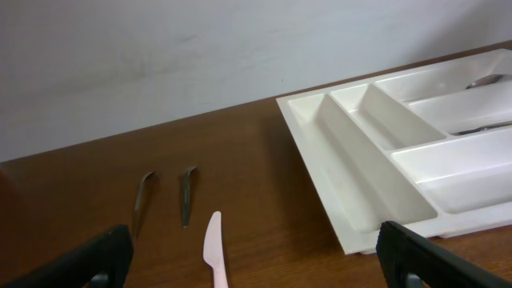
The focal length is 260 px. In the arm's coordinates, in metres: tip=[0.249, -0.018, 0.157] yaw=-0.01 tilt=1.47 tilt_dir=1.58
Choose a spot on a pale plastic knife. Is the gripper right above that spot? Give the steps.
Pale plastic knife: pixel (212, 250)
Spot straight below the gripper: below the picture
Gap right in the picture: about -0.080 m
Gap up in the picture: about 0.120 m
Picture right, in the arm's axes = (cos(yaw), sin(yaw)) = (cos(-0.01), sin(-0.01)) = (1.000, -0.010)
Picture up, in the arm's axes = (-sin(yaw), cos(yaw)) = (0.010, 1.000)
Move = gap right * picture right + gap up * picture up = -0.080 * (1.000, -0.010) + 0.120 * (0.010, 1.000) = (-0.079, 0.121) m
Goal = tip + move = (0.249, -0.018) + (-0.079, 0.121) = (0.170, 0.103) m
Distance to move = sqrt((-0.079)^2 + 0.121^2) = 0.145 m
Lined up (within 0.02 m)? 0.145 >= 0.02, so no
